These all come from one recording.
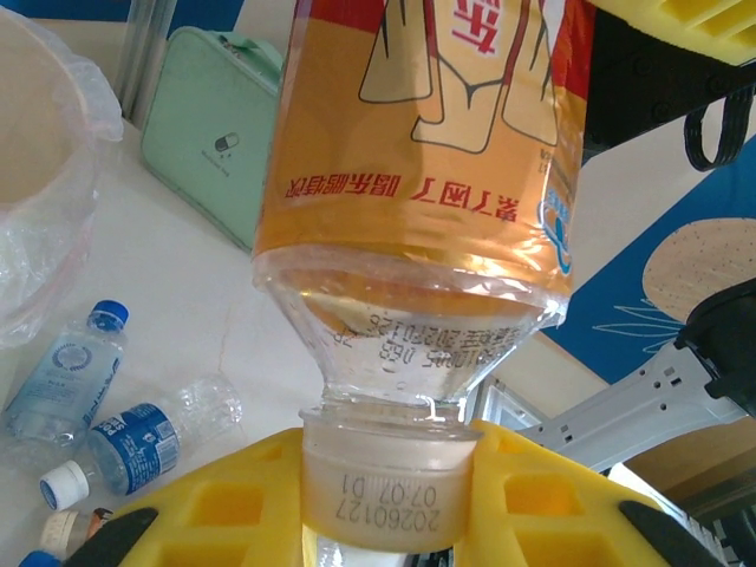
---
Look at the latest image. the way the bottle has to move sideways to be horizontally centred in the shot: right.
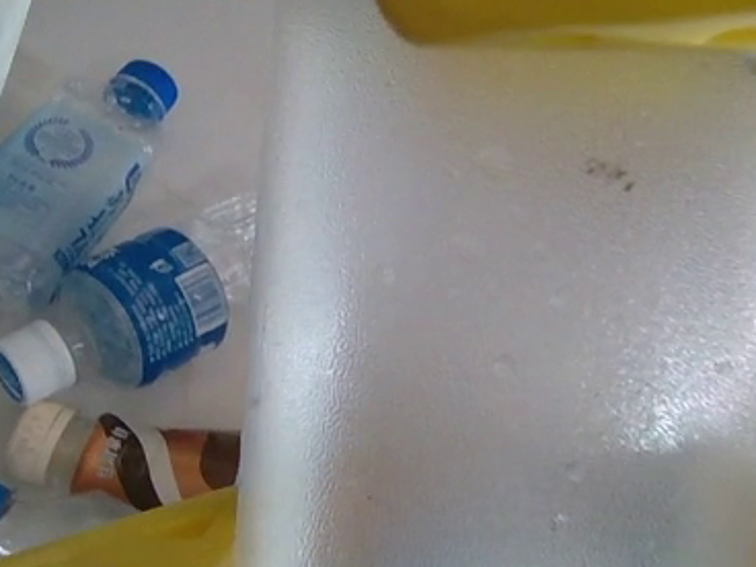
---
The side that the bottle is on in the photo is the left.
